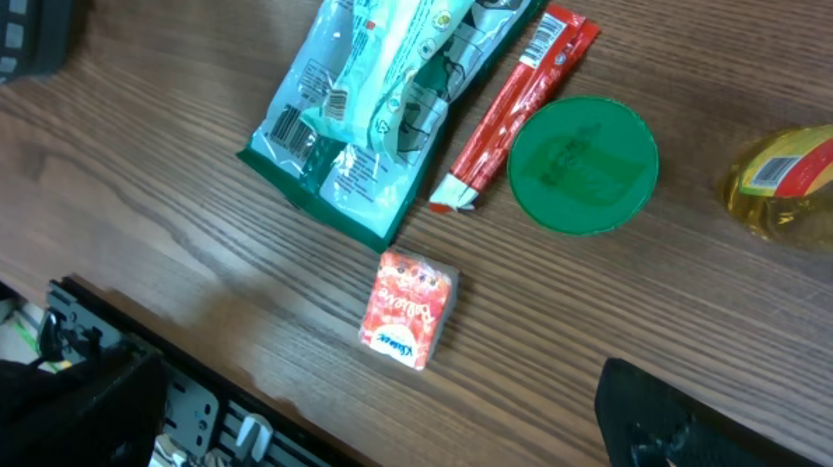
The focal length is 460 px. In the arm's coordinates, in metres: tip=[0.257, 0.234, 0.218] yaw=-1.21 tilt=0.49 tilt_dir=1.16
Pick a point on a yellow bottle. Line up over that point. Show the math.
Yellow bottle: at (784, 181)
Where the gripper would land: (502, 235)
Offset right in the picture ~ 0.123 m
Offset up in the picture ~ 0.041 m
Picture right, in the arm's axes = (cos(yaw), sin(yaw)) = (cos(-1.21), sin(-1.21)) = (0.353, -0.936)
Picture up, in the arm's axes = (-sin(yaw), cos(yaw)) = (0.936, 0.353)
Move = offset right * picture right + offset up * picture up = 0.123 * (0.353, -0.936) + 0.041 * (0.936, 0.353) = (0.082, -0.101) m
New position = tip + move = (0.257, 0.234) + (0.082, -0.101) = (0.339, 0.133) m
Length of the move = sqrt(0.082**2 + (-0.101)**2) = 0.130 m
Lined up before the move (within 0.02 m)? 0.130 >= 0.02, so no
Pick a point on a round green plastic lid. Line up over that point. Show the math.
Round green plastic lid: at (584, 164)
Where the gripper would land: (502, 235)
Offset right in the picture ~ 0.045 m
Offset up in the picture ~ 0.047 m
Picture right, in the arm's axes = (cos(yaw), sin(yaw)) = (cos(-1.21), sin(-1.21)) = (0.353, -0.936)
Picture up, in the arm's axes = (-sin(yaw), cos(yaw)) = (0.936, 0.353)
Move = offset right * picture right + offset up * picture up = 0.045 * (0.353, -0.936) + 0.047 * (0.936, 0.353) = (0.060, -0.026) m
New position = tip + move = (0.257, 0.234) + (0.060, -0.026) = (0.317, 0.208) m
Length of the move = sqrt(0.060**2 + (-0.026)**2) = 0.065 m
Lined up before the move (within 0.02 m)? 0.065 >= 0.02, so no
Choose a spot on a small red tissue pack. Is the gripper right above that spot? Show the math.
Small red tissue pack: at (410, 311)
Where the gripper would land: (502, 235)
Offset right in the picture ~ -0.058 m
Offset up in the picture ~ -0.053 m
Picture right, in the arm's axes = (cos(yaw), sin(yaw)) = (cos(-1.21), sin(-1.21)) = (0.353, -0.936)
Picture up, in the arm's axes = (-sin(yaw), cos(yaw)) = (0.936, 0.353)
Move = offset right * picture right + offset up * picture up = -0.058 * (0.353, -0.936) + (-0.053) * (0.936, 0.353) = (-0.070, 0.036) m
New position = tip + move = (0.257, 0.234) + (-0.070, 0.036) = (0.187, 0.270) m
Length of the move = sqrt((-0.070)**2 + 0.036**2) = 0.079 m
Lined up (within 0.02 m)? 0.079 >= 0.02, so no
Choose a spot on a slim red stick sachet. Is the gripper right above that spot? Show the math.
Slim red stick sachet: at (514, 106)
Where the gripper would land: (502, 235)
Offset right in the picture ~ 0.006 m
Offset up in the picture ~ 0.085 m
Picture right, in the arm's axes = (cos(yaw), sin(yaw)) = (cos(-1.21), sin(-1.21)) = (0.353, -0.936)
Picture up, in the arm's axes = (-sin(yaw), cos(yaw)) = (0.936, 0.353)
Move = offset right * picture right + offset up * picture up = 0.006 * (0.353, -0.936) + 0.085 * (0.936, 0.353) = (0.082, 0.024) m
New position = tip + move = (0.257, 0.234) + (0.082, 0.024) = (0.339, 0.258) m
Length of the move = sqrt(0.082**2 + 0.024**2) = 0.085 m
Lined up (within 0.02 m)? 0.085 >= 0.02, so no
